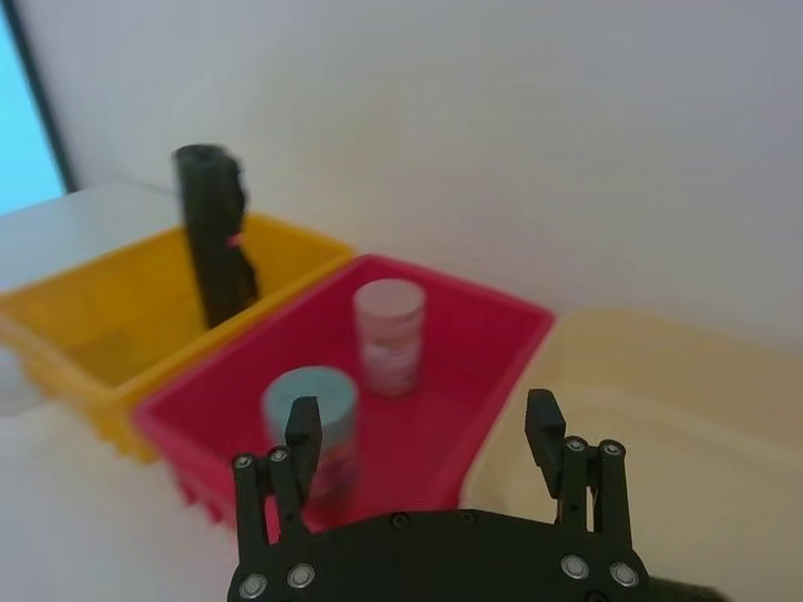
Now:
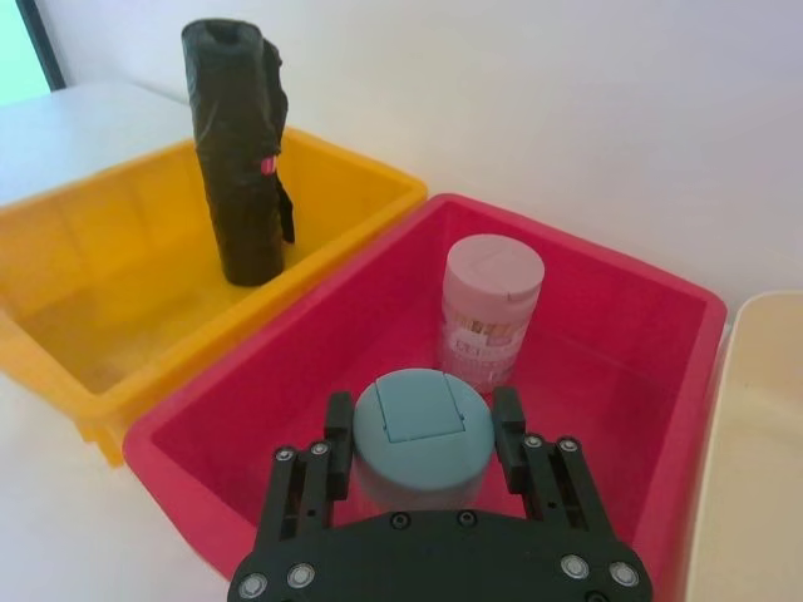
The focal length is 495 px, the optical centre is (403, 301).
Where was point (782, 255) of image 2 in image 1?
[614, 283]
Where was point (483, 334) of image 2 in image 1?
[385, 347]
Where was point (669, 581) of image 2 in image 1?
[465, 467]
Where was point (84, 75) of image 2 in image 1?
[95, 180]
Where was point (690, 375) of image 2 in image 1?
[513, 359]
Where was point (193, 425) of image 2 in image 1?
[178, 407]
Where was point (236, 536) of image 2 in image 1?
[203, 457]
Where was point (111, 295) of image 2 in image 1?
[118, 342]
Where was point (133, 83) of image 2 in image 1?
[135, 183]
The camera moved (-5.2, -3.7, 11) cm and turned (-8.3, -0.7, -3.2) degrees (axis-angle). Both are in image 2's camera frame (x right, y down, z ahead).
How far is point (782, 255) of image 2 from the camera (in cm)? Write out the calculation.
Match in image 1: (614, 283)
Lens distortion: small
Without the rotation = (614, 283) rotated by (8.3, 0.7, 3.2) degrees = (627, 222)
Shift in x = 627 - 782 = -155 px
Pixels from centre = 627 - 403 = 224 px
Depth = (focal length × move right - pixels from centre × move ahead) / shift = (495 × (-5.2) - 224 × 11) / (-155) = (-2574 - 2464) / (-155) = -5038 / (-155) = 32.5 cm
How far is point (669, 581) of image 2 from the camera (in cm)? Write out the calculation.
Match in image 1: (465, 467)
Lens distortion: small
Without the rotation = (465, 467) rotated by (8.3, 0.7, 3.2) degrees = (462, 394)
Shift in x = 462 - 669 = -207 px
Pixels from centre = 462 - 403 = 59 px
Depth = (focal length × move right - pixels from centre × move ahead) / shift = (495 × (-5.2) - 59 × 11) / (-207) = (-2574 - 649) / (-207) = -3223 / (-207) = 15.6 cm
